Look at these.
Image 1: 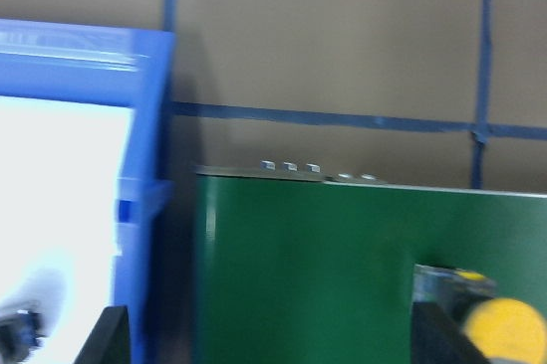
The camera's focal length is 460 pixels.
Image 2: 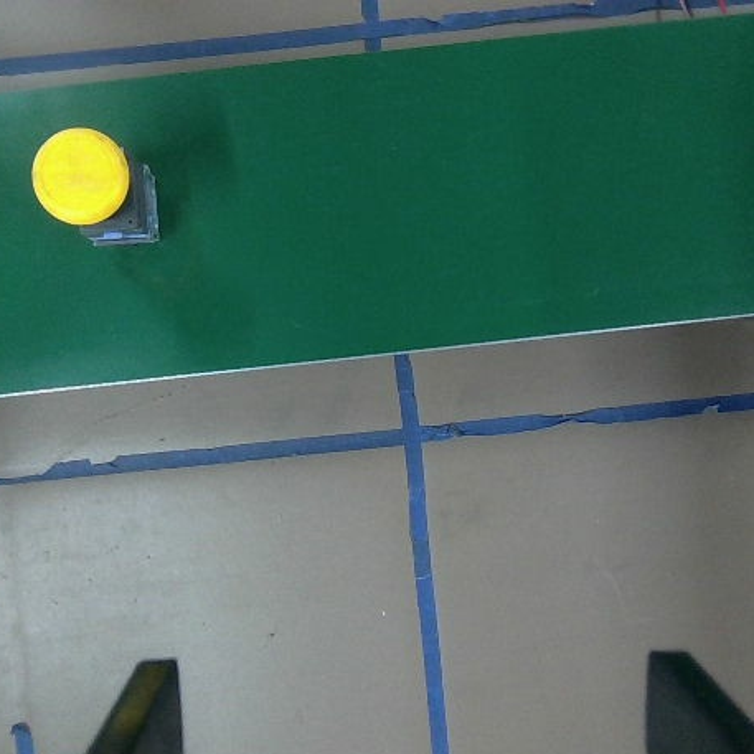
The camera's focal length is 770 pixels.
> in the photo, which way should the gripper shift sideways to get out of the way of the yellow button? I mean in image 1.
Left.
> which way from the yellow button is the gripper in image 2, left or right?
Right.
